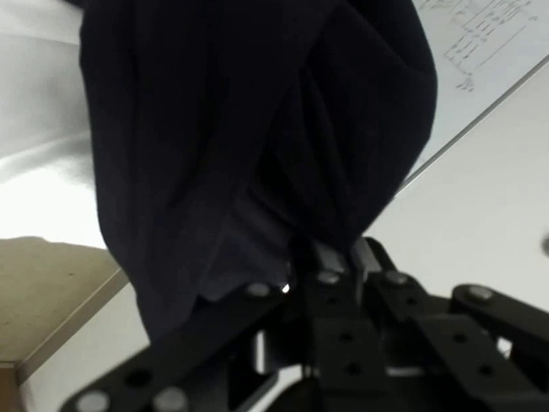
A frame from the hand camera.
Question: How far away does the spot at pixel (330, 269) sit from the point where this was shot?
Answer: Looks like 13.8 centimeters.

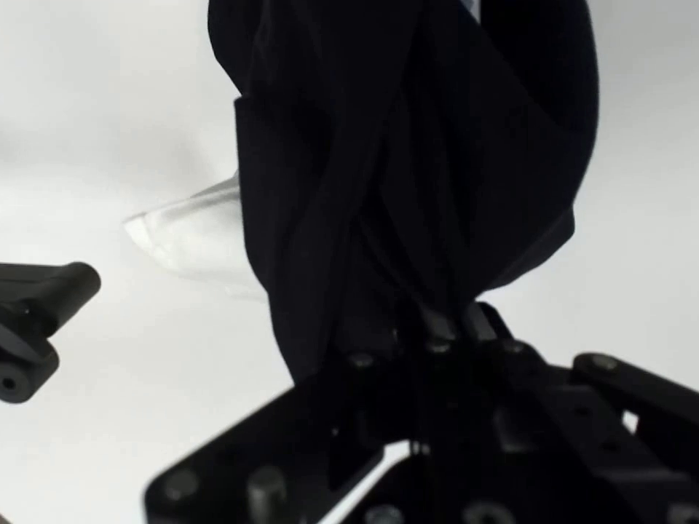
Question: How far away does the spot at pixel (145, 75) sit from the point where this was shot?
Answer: Looks like 44.3 centimeters.

